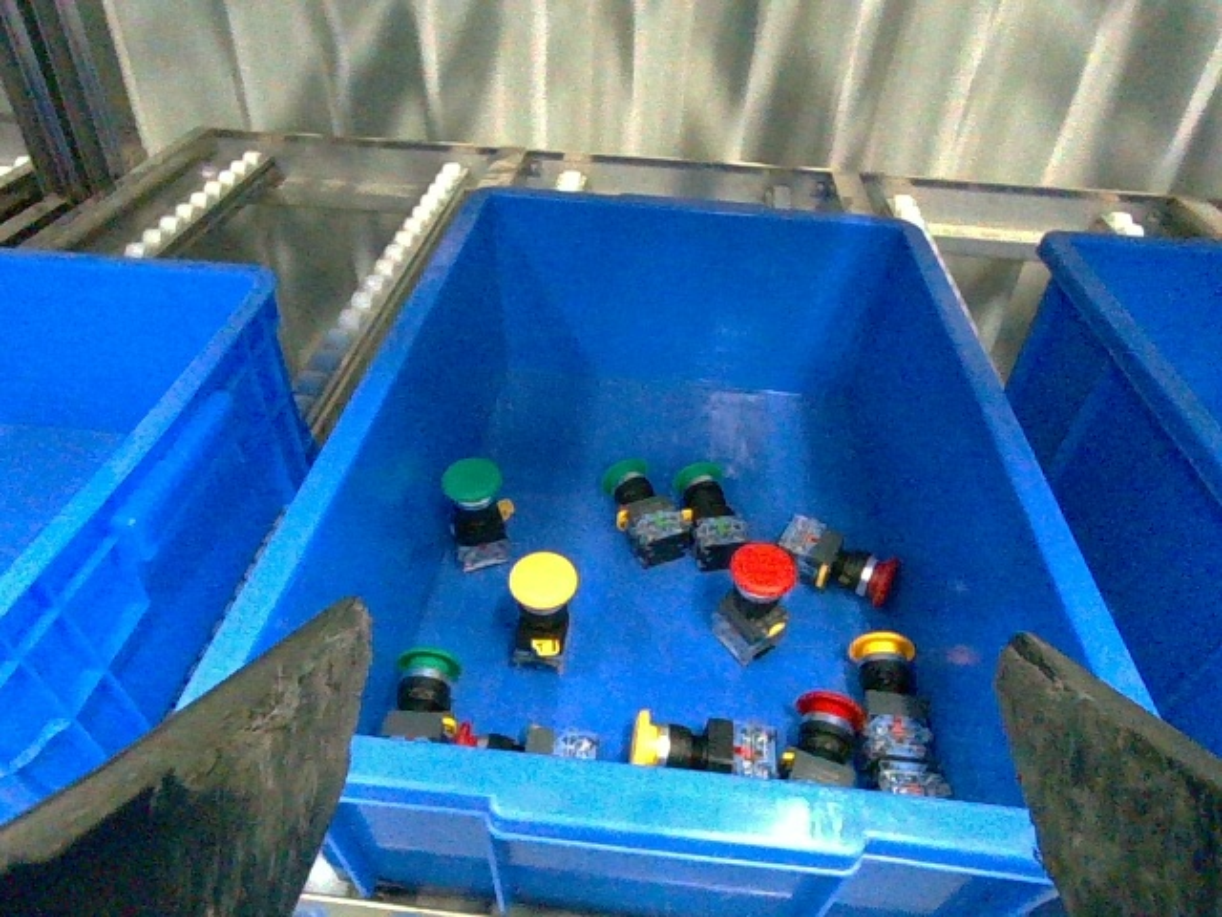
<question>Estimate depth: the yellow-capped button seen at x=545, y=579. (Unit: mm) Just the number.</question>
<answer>453</answer>
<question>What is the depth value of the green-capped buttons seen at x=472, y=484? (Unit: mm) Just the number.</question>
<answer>511</answer>
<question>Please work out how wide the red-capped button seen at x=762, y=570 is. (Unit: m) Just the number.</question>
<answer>0.040</answer>
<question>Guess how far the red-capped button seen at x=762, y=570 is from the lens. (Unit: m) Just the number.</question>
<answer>0.455</answer>
